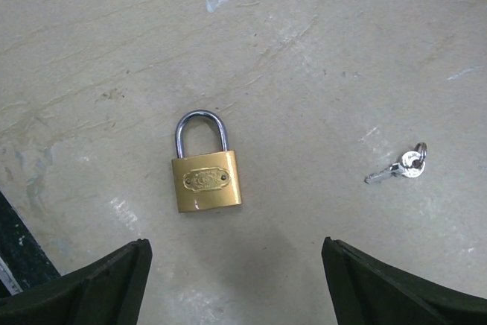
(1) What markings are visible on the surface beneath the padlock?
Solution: The surface bears scattered scuffs, scratches and stains.
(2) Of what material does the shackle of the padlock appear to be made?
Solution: Shiny metal, probably steel
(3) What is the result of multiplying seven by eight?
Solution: Fifty-six
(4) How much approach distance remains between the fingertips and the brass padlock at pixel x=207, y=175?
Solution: About 45 mm.
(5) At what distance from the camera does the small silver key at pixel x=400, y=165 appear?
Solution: About 186 mm.
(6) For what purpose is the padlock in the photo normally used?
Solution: Securing something shut
